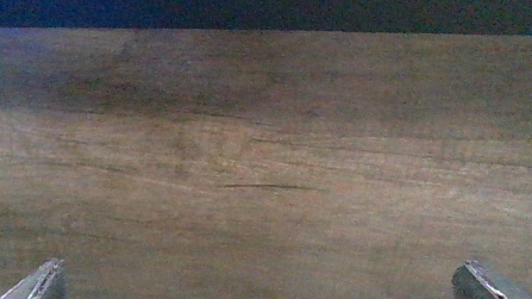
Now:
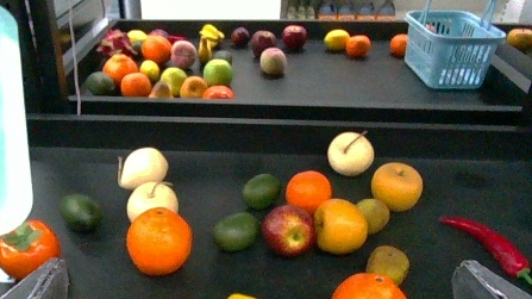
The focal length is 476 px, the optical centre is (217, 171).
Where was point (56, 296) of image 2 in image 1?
on the gripper
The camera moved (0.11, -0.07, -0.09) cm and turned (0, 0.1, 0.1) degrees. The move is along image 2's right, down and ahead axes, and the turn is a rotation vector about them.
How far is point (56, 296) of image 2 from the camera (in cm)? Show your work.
Match in image 1: it moves with the camera, so can't triangulate
Depth by eye ~ 9.7 cm
